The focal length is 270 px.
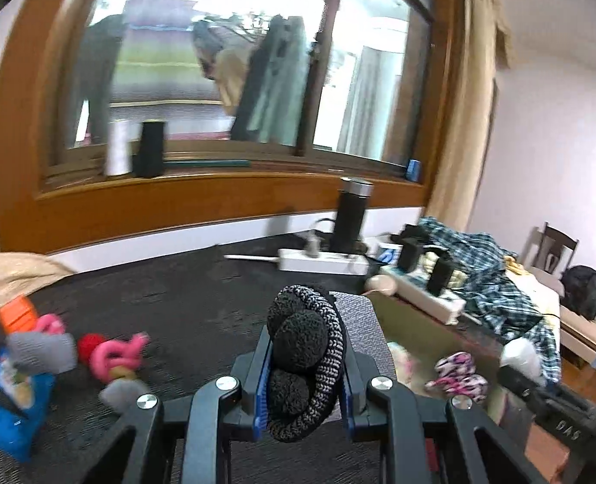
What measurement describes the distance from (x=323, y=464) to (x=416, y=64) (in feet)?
5.106

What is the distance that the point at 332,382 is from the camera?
0.081 m

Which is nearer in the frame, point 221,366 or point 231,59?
point 221,366

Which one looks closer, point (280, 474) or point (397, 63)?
point (280, 474)

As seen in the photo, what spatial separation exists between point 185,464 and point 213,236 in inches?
22.45

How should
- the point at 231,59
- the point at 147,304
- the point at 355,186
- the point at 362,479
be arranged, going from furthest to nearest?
the point at 231,59
the point at 355,186
the point at 147,304
the point at 362,479

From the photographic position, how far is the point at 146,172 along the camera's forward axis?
0.425 metres

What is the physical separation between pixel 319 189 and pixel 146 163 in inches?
18.69

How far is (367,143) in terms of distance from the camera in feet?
3.796

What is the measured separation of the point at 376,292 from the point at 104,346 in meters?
0.381

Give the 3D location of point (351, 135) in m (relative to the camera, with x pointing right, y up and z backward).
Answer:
(0.232, 0.471, -1.085)

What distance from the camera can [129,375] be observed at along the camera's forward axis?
7.65 inches

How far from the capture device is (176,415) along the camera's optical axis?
62 mm

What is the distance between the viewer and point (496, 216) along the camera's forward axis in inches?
79.68

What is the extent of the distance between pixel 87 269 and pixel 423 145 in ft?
4.613

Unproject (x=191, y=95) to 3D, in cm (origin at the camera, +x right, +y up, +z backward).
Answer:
(-65.8, 91.6, -136.8)

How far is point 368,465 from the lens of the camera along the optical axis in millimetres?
182

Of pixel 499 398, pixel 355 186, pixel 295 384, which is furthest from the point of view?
pixel 355 186

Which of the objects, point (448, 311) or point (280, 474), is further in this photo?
point (448, 311)

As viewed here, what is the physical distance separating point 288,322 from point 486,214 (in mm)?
2739

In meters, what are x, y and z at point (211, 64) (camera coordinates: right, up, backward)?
(-0.359, 0.744, -0.881)

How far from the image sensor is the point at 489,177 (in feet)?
6.634

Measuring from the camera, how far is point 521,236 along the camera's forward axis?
184.3 centimetres
